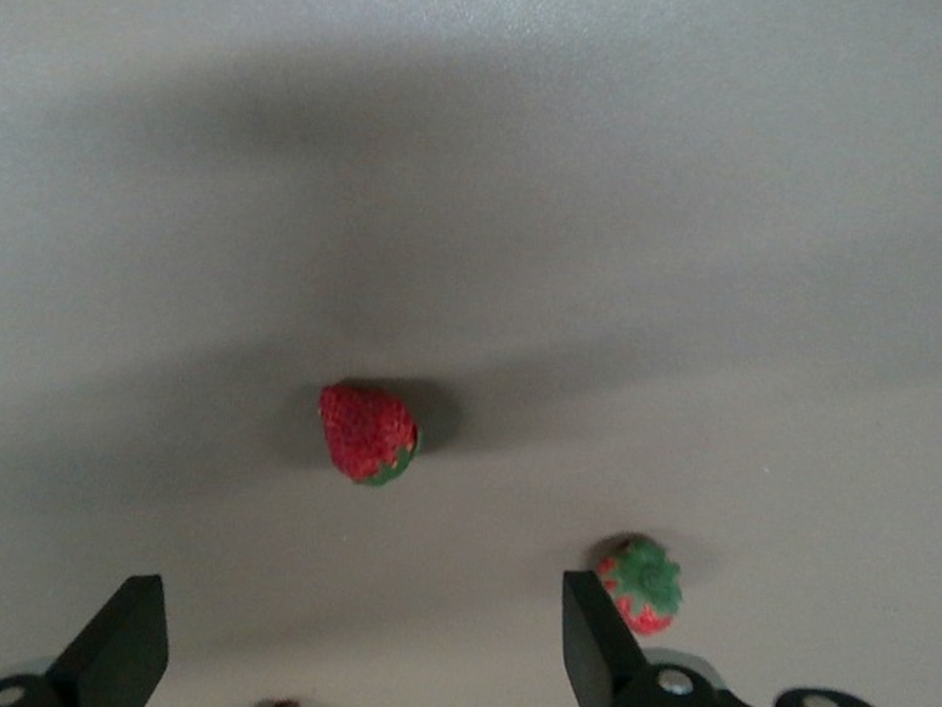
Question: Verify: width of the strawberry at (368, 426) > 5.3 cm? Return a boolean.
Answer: false

